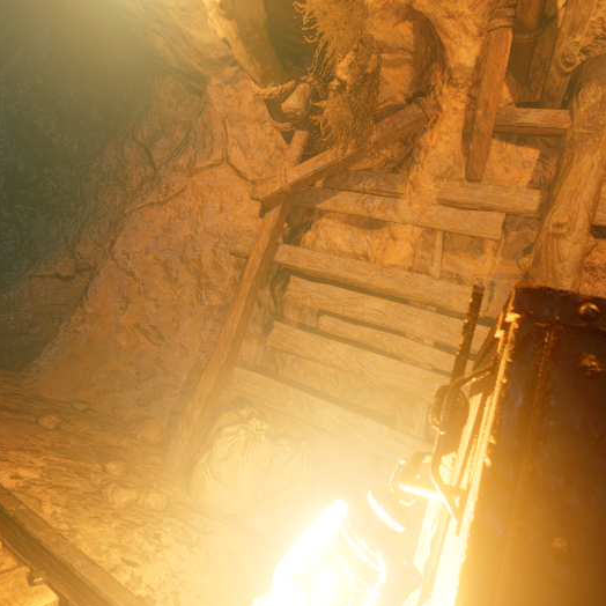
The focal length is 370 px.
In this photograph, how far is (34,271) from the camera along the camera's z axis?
544cm

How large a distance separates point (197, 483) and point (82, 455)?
936 millimetres

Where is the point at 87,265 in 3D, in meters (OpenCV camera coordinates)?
(-3.01, -0.54, 5.22)

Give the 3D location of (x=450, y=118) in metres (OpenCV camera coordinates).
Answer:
(1.35, -1.69, 3.24)

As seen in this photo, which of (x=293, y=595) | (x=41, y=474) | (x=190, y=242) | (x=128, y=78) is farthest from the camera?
(x=128, y=78)

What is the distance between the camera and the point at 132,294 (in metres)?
4.73

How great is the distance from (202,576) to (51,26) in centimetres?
858

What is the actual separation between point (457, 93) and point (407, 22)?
79 cm

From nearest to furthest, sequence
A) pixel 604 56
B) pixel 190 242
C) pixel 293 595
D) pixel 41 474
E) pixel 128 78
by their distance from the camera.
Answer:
pixel 293 595 < pixel 41 474 < pixel 604 56 < pixel 190 242 < pixel 128 78

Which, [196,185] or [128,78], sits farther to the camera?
[128,78]

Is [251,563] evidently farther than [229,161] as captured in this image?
No

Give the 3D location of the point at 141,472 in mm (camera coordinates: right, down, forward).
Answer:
(-1289, 1344, 3102)

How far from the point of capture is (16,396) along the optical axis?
3.84m

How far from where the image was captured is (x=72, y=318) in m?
4.61

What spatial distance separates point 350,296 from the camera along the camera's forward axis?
11.5ft

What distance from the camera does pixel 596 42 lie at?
2.86 meters

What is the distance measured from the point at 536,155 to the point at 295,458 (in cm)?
361

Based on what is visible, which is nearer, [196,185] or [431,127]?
[431,127]

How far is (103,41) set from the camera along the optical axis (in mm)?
5785

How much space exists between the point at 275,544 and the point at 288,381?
1.47m

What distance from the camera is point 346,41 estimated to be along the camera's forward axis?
9.91 feet

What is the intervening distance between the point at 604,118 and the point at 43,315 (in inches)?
261

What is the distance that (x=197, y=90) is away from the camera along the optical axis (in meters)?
5.18
